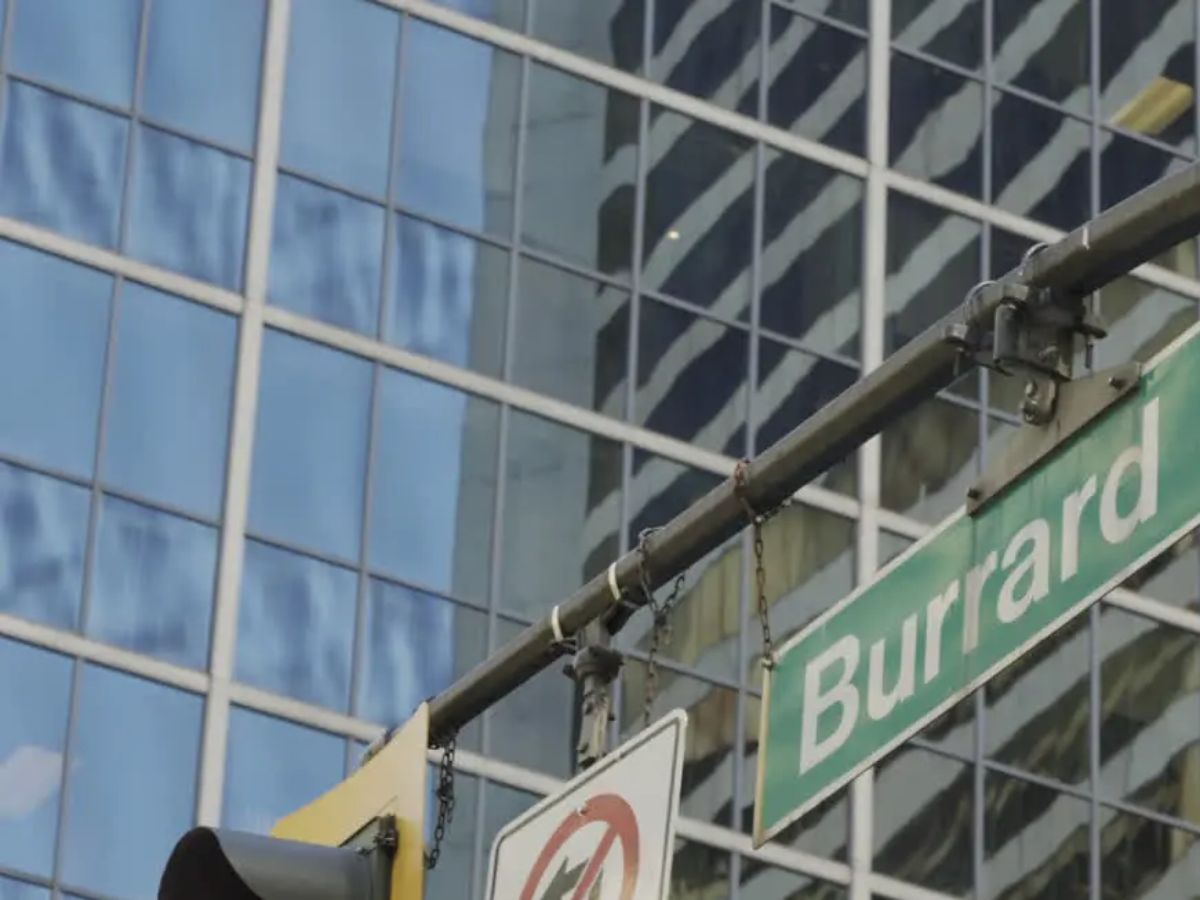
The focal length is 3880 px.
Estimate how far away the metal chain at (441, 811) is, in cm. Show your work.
Opposite edges: (452, 736), (433, 868)
Real size ≈ 34.9 cm
Apparent size = √((452 - 433)² + (868 - 736)²) = 133 px
Distance from the camera = focal length × real size / apparent size = 3880 × 34.9 / 133 = 1018.1 cm
